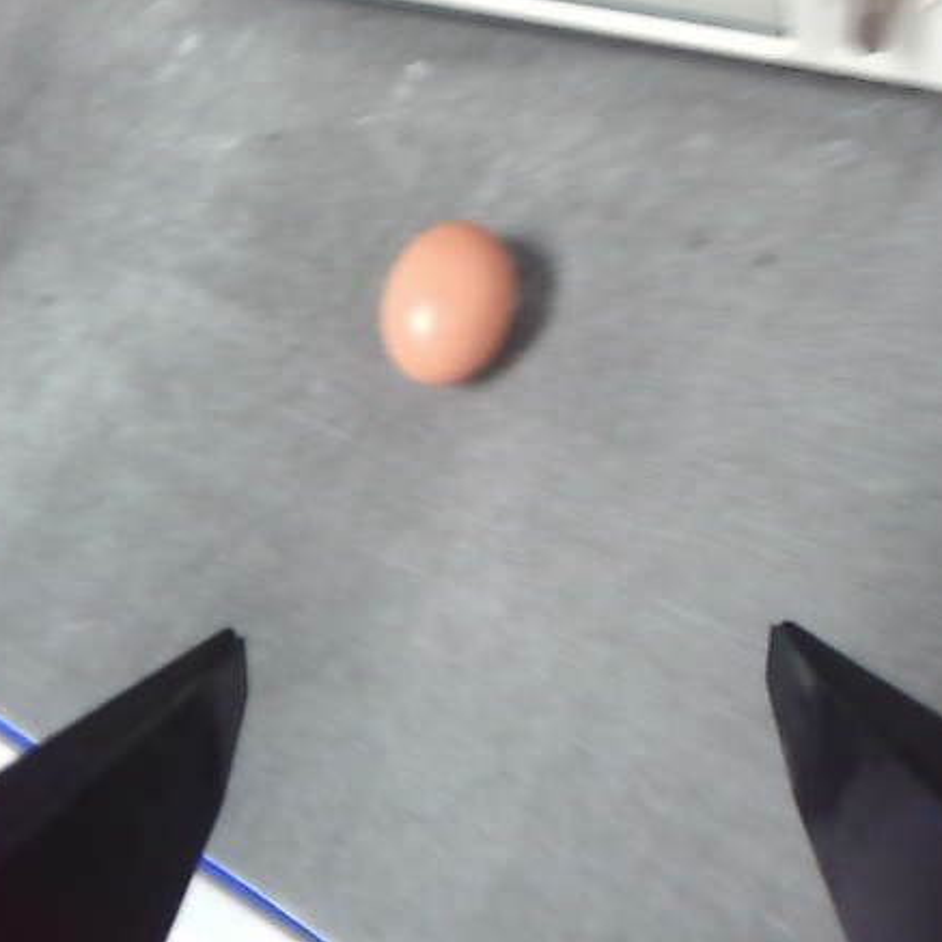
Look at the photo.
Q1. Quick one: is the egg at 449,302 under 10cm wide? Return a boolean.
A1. true

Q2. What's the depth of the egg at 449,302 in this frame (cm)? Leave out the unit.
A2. 31.8

